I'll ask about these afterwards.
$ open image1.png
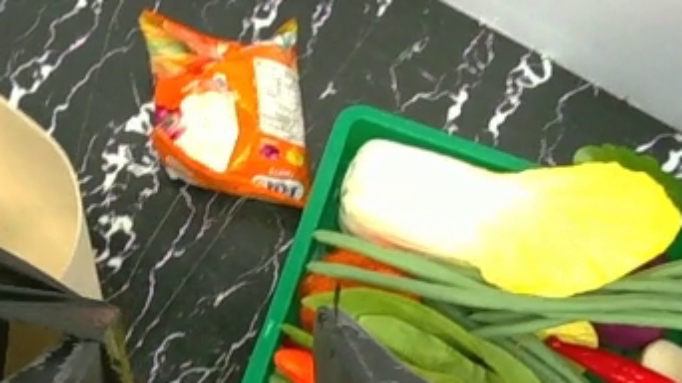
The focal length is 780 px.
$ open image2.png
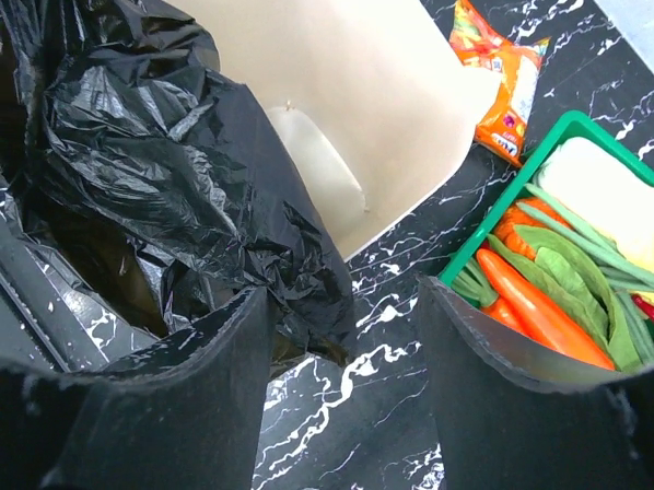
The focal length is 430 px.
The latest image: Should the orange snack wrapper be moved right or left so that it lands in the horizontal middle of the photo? Left
